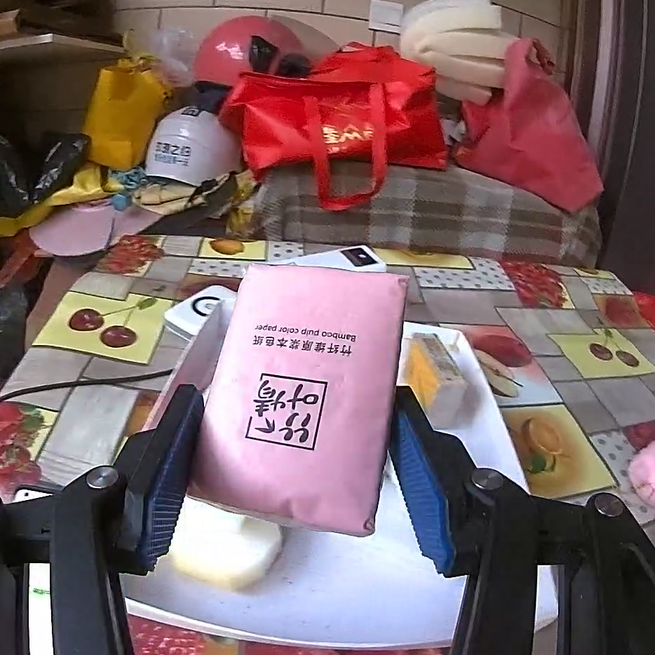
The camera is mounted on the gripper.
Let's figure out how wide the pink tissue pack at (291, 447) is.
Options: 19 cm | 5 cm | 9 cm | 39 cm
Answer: 5 cm
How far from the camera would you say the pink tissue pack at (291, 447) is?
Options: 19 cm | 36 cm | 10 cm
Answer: 10 cm
